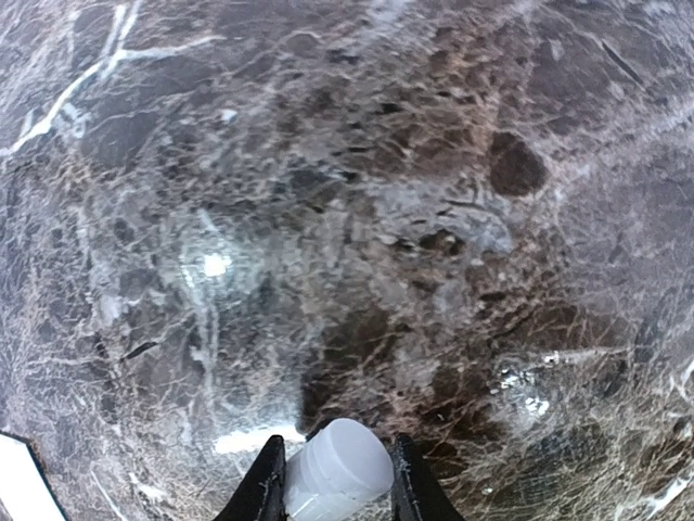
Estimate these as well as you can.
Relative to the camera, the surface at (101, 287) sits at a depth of 4.5 inches.
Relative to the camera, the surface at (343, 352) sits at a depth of 3.9 inches.
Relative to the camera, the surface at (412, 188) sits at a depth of 3.5 inches.
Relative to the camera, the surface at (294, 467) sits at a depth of 3.3 inches.
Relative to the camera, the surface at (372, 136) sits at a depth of 3.6 inches.
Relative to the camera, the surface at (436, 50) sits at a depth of 3.3 inches.
